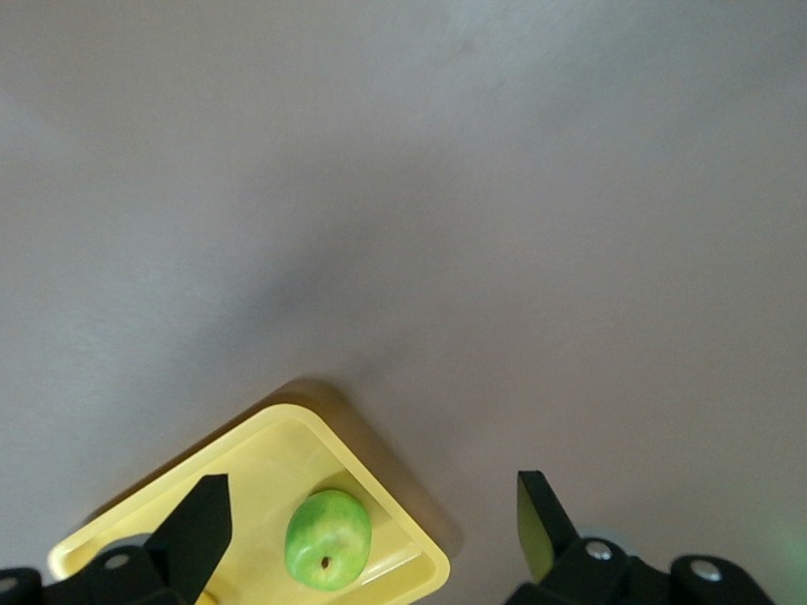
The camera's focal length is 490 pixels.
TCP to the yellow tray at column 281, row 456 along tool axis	29.5 centimeters.
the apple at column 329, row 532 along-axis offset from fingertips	25.3 centimeters.
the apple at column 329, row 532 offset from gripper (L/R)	Left by 5.6 centimeters.
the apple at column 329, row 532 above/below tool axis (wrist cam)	Down by 17.5 centimeters.
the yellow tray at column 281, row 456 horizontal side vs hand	Left.
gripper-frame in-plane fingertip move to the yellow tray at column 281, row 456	Left by 10.7 centimeters; down by 12.3 centimeters.
